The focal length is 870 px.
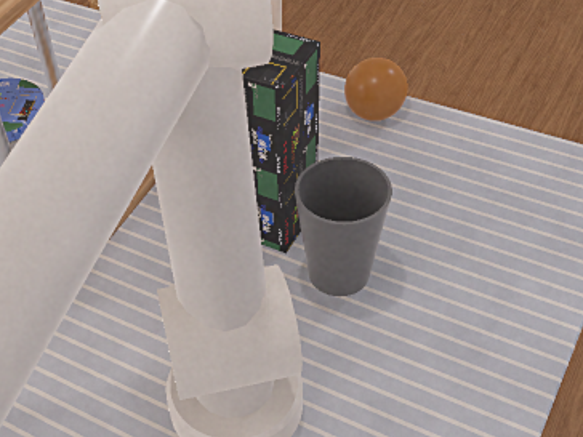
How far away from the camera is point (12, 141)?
0.753m

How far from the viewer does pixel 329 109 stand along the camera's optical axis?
0.985 metres

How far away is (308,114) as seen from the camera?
0.768 m

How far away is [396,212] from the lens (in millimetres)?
875

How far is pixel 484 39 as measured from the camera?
254.0cm

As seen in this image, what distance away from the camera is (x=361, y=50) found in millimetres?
2518

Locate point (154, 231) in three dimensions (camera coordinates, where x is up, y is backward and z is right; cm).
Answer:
(-1.3, -86.1, -13.7)

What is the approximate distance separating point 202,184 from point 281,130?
200mm

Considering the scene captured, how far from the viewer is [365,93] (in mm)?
925

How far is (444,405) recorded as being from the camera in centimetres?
72.2

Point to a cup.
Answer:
(337,242)

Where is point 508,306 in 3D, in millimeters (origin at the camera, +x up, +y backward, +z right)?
(-79, -793, 192)

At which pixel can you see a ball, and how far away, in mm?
(375,88), 922 mm
